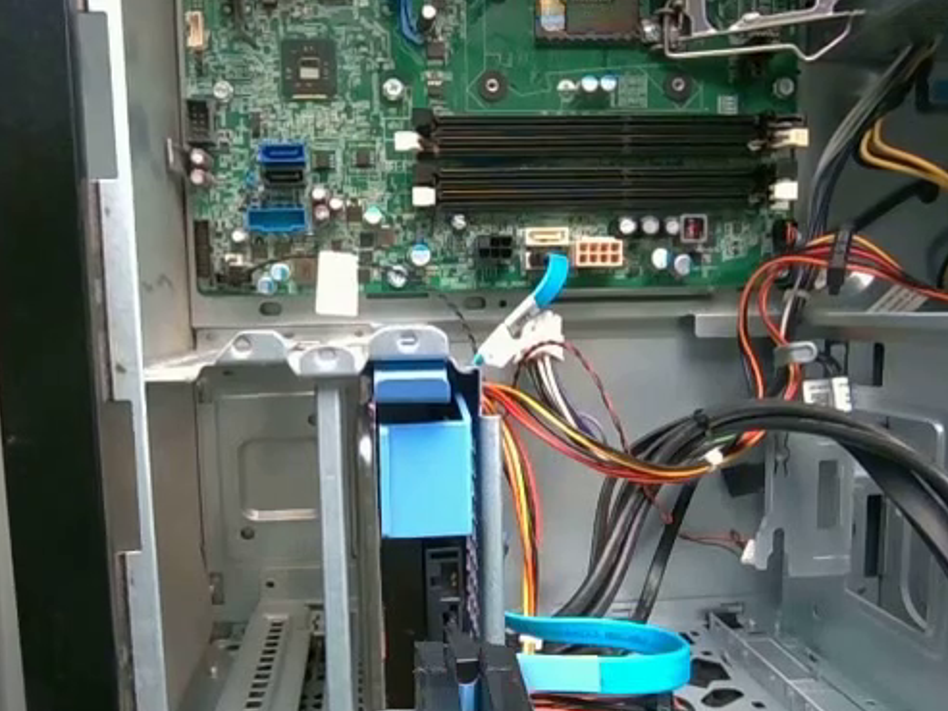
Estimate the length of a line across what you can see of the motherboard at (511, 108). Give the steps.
Actual size: about 25.0 cm
Endpoints: (185, 108), (794, 108)
Size in pixels = 794 - 185 = 609 px
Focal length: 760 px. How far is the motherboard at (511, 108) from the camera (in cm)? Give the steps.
Depth = focal length * actual size / size in pixels = 760 * 25.0 / 609 = 31.2 cm
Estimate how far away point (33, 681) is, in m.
0.160
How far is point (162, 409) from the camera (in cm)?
27.9
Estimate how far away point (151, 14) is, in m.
0.267
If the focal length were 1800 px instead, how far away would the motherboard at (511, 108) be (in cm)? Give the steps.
Depth = focal length * actual size / size in pixels = 1800 * 25.0 / 609 = 73.9 cm
